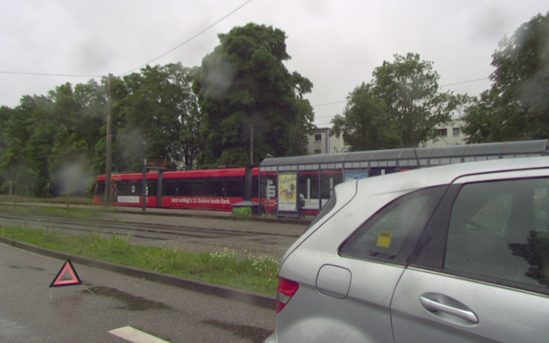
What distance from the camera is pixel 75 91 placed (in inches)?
3009

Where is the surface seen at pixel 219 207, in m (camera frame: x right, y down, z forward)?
(-4.08, 2.58, 33.96)

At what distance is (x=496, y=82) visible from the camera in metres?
48.9

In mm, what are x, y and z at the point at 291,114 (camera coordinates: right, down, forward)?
(1851, -6024, 49615)

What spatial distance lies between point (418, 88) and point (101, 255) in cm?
6151

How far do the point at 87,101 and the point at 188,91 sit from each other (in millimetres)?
26424

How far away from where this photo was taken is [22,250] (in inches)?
445

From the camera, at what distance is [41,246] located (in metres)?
10.9

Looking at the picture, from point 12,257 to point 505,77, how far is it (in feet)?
163

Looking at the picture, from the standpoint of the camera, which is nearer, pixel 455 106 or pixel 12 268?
pixel 12 268

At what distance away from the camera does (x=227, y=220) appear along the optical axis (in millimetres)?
24275

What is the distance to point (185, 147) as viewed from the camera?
5843cm

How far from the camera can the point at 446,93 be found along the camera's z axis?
6842 centimetres

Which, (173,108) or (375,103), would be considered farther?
(173,108)

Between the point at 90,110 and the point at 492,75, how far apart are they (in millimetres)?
54274

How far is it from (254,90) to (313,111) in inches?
1326

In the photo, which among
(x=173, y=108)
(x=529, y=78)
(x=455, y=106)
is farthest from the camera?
(x=455, y=106)

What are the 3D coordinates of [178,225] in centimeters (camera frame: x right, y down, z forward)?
(-478, 261, 2274)

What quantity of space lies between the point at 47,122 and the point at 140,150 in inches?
1111

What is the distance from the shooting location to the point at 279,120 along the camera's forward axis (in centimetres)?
4732

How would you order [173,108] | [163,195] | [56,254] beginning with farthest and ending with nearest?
[173,108] > [163,195] > [56,254]

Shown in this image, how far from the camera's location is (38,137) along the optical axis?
71910 mm

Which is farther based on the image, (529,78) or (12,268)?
(529,78)
